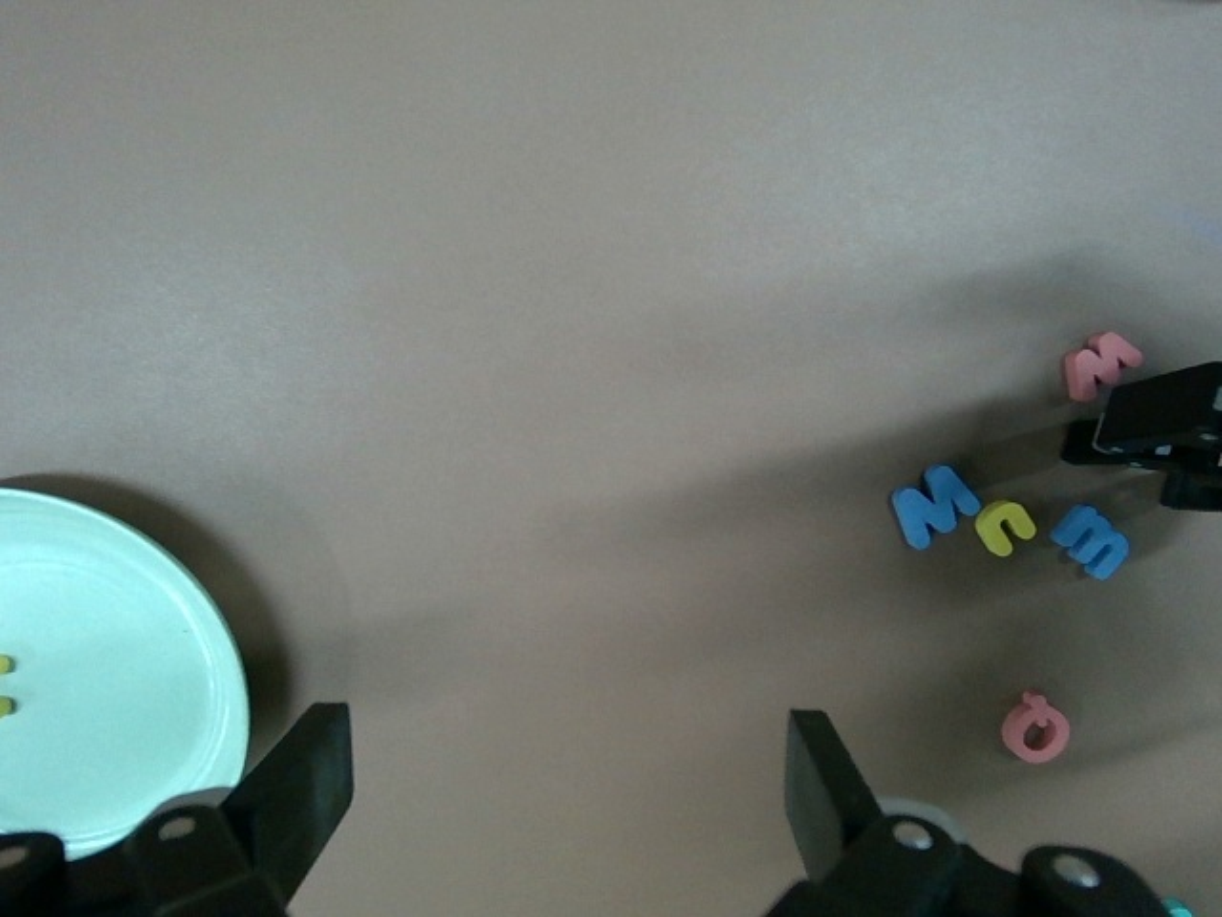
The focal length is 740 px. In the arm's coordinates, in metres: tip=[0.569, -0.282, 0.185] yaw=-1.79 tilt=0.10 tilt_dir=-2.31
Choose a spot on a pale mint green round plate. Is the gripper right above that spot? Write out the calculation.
Pale mint green round plate: at (128, 721)
Going straight down, the gripper lands at: (559, 542)
Offset right in the image ≈ -0.204 m
Offset up in the image ≈ -0.077 m
Image right, in the arm's axes = (cos(yaw), sin(yaw)) = (cos(-1.79), sin(-1.79)) = (-0.217, -0.976)
Image up, in the arm's axes = (-sin(yaw), cos(yaw)) = (0.976, -0.217)
Move = offset right × image right + offset up × image up = -0.204 × (-0.217, -0.976) + (-0.077) × (0.976, -0.217) = (-0.031, 0.216) m
Target = tip + move = (0.569, -0.282) + (-0.031, 0.216) = (0.538, -0.066) m
Length of the move = √((-0.031)² + 0.216²) = 0.218 m
Lined up (within 0.02 m)? 0.218 ≥ 0.02, so no
